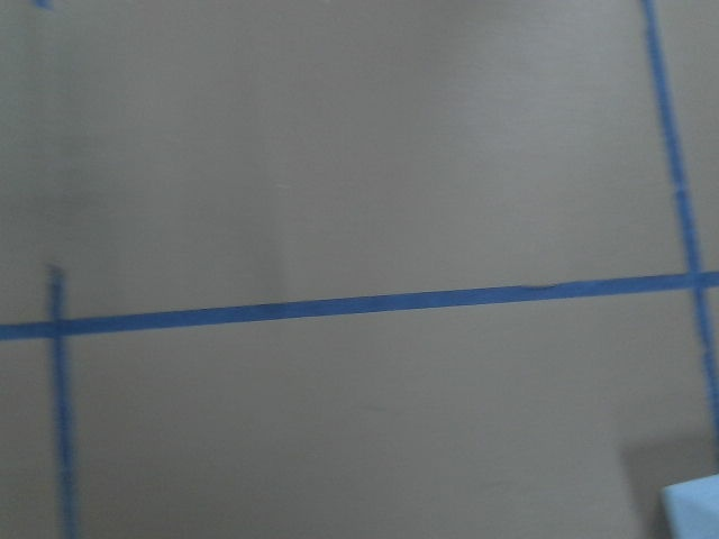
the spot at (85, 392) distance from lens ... 34.8 centimetres
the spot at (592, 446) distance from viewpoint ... 34.2 centimetres
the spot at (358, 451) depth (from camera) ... 34.5 centimetres
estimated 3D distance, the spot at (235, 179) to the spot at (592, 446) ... 29.7 centimetres
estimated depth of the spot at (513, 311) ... 34.7 centimetres
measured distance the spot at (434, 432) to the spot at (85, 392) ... 23.3 centimetres
